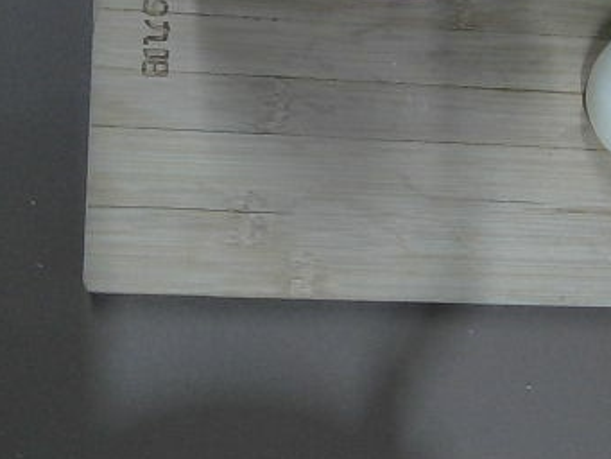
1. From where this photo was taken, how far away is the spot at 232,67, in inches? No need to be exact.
12 inches
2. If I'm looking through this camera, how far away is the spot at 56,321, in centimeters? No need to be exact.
34 centimeters
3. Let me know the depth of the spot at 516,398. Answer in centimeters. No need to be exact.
36 centimeters
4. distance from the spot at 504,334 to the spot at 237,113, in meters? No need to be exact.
0.14 meters
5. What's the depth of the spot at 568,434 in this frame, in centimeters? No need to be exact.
36 centimeters
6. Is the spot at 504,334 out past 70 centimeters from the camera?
No
